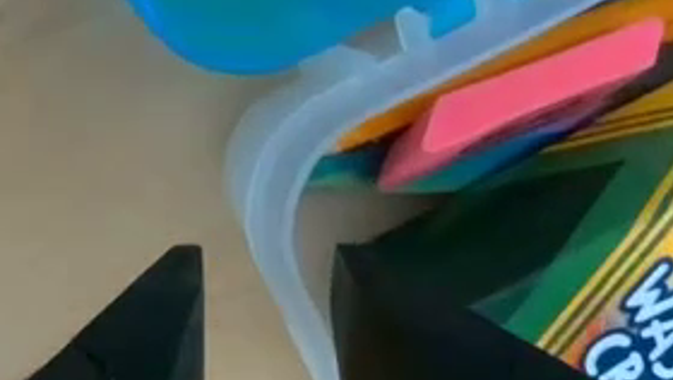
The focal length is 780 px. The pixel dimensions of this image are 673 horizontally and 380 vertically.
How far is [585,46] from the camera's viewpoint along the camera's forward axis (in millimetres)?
132

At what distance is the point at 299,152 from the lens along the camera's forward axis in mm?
119

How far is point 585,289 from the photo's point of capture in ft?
0.41

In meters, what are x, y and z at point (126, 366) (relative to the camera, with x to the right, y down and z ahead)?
(-0.019, 0.016, 0.068)

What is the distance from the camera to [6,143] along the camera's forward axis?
117 mm

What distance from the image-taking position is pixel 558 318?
124mm

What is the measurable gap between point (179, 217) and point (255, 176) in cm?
1.8

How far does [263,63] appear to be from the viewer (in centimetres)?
11.4

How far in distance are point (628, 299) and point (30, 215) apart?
0.10 metres

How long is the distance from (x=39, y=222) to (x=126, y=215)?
0.048 ft

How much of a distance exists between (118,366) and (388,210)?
8.0 centimetres

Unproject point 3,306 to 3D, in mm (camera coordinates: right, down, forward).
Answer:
(-56, 20, 124)

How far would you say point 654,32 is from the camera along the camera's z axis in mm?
137

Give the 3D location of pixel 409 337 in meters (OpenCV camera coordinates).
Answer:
(0.007, 0.014, 0.078)

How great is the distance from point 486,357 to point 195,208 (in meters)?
0.07

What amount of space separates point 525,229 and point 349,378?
0.05 meters

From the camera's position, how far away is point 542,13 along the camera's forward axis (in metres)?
0.12

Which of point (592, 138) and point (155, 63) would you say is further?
point (592, 138)

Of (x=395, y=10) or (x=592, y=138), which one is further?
(x=592, y=138)

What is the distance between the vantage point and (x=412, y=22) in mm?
116
